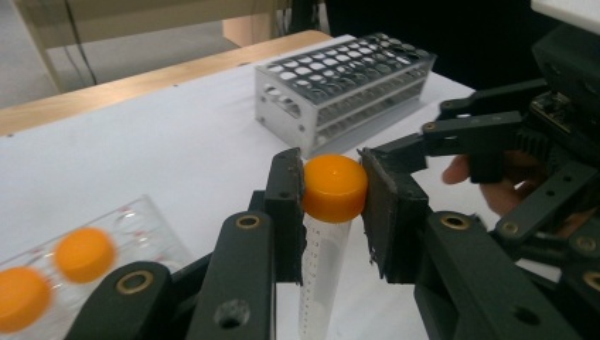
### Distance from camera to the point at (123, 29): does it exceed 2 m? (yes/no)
No

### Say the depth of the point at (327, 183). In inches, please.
3.9 in from the camera.

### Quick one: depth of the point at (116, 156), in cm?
About 33.3 cm.

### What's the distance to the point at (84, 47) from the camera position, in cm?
It's 194.9 cm away.

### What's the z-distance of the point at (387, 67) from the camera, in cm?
38.7 cm or so.

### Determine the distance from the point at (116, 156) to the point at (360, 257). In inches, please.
It's about 10.9 in.

